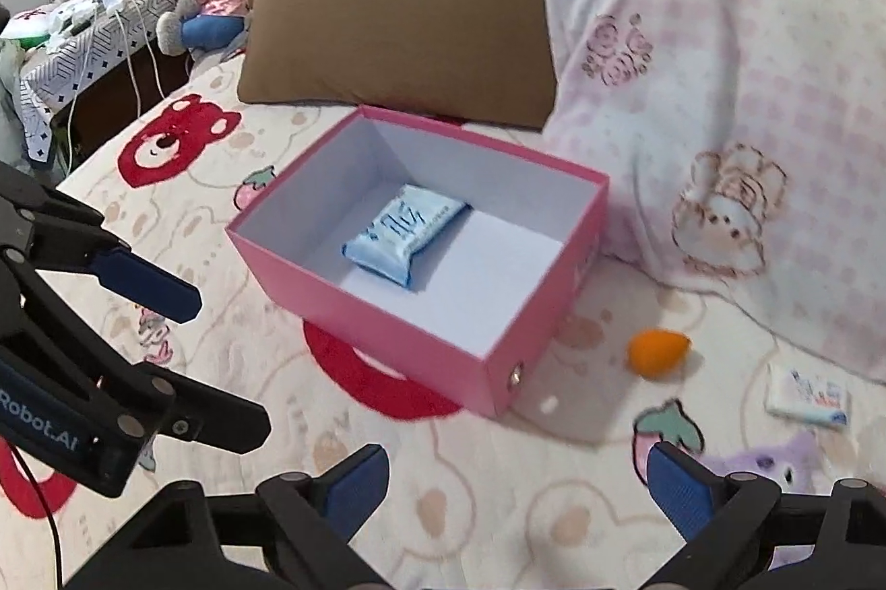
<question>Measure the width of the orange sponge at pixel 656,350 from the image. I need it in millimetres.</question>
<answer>51 millimetres</answer>
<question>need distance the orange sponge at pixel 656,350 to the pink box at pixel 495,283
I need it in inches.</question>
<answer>6.7 inches</answer>
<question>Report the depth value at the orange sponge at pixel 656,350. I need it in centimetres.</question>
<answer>40.7 centimetres</answer>
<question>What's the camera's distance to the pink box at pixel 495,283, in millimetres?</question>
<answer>487 millimetres</answer>
